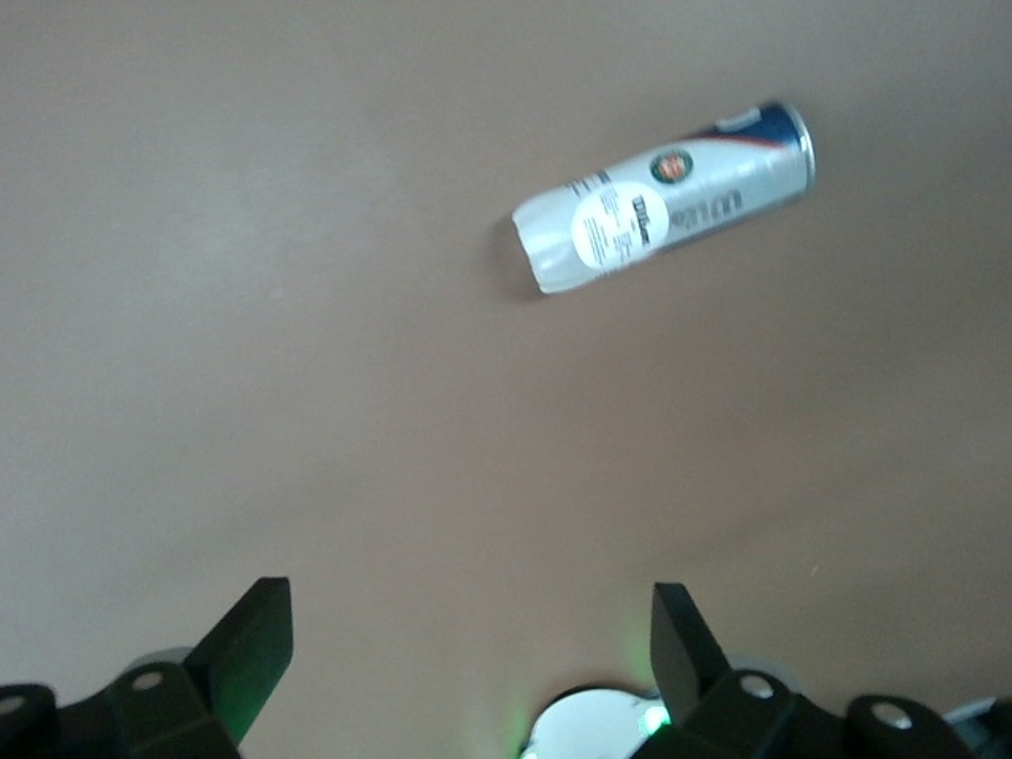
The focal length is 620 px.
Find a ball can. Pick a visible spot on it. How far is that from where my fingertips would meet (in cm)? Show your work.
Where the fingertips would meet: at (472, 618), depth ≈ 16.4 cm
Ball can: at (664, 196), depth ≈ 43.1 cm
Forward = object depth - fingertip depth = 43.1 - 16.4 = 26.7 cm
Right of the fingertips ≈ 11.9 cm
Down from the fingertips ≈ -19.6 cm
Distance = sqrt(forward^2 + right^2 + down^2) = sqrt(26.7^2 + 11.9^2 + (-19.6)^2) = 35.2 cm
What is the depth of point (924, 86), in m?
0.478
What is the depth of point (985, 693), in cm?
70.5
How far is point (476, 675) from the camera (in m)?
0.676
